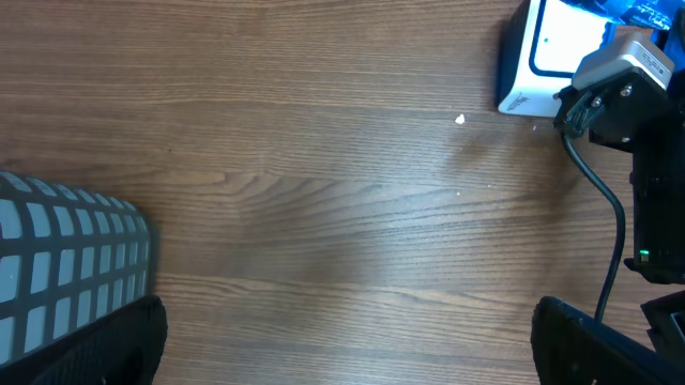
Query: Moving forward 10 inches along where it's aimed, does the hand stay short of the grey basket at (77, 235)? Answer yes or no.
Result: no
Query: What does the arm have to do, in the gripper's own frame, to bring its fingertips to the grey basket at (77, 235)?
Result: left 7.8 inches, down 2.7 inches, forward 5.7 inches
